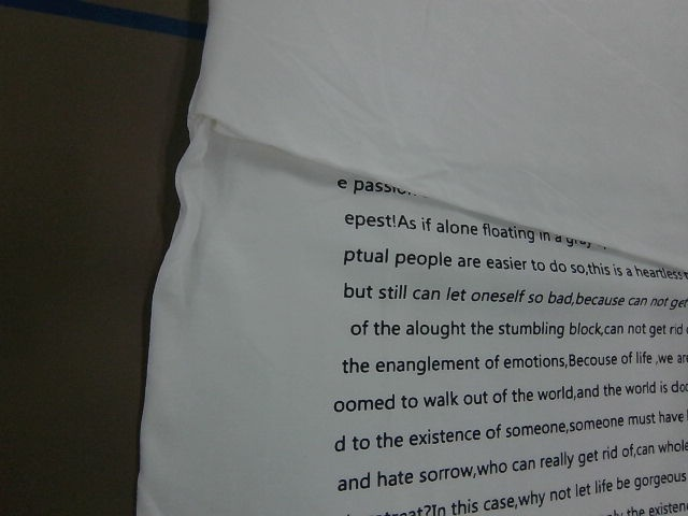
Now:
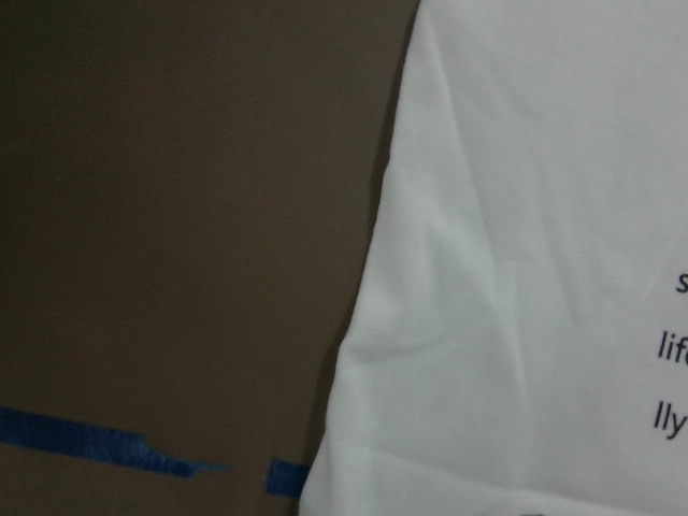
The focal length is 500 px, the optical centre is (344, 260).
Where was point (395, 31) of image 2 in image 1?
[125, 497]
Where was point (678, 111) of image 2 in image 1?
[310, 473]
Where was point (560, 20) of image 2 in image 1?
[227, 452]
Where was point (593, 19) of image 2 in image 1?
[247, 442]
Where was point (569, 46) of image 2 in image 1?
[235, 464]
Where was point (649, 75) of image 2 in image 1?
[288, 460]
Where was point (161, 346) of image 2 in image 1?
out of view
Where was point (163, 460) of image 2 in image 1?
out of view
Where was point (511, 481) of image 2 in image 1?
out of view
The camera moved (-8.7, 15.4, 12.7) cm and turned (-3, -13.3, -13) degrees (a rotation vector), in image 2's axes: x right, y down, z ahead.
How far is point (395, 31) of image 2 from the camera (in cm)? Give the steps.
Match in image 1: (125, 497)
Lens distortion: small
Without the rotation = (125, 497) rotated by (3, 13.3, 13) degrees = (216, 412)
Disparity in y = 412 − 31 = 381 px
Pixels from centre = 412 − 260 = 152 px
Depth = (focal length × move down − pixels from centre × move ahead) / disparity = (500 × 15.4 − 152 × 12.7) / 381 = (7700 − 1930.4) / 381 = 5769.6 / 381 = 15.1 cm
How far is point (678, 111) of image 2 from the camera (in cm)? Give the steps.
Match in image 1: (310, 473)
Lens distortion: small
Without the rotation = (310, 473) rotated by (3, 13.3, 13) degrees = (382, 443)
Disparity in y = 443 − 111 = 332 px
Pixels from centre = 443 − 260 = 183 px
Depth = (focal length × move down − pixels from centre × move ahead) / disparity = (500 × 15.4 − 183 × 12.7) / 332 = (7700 − 2324.1) / 332 = 5375.9 / 332 = 16.2 cm
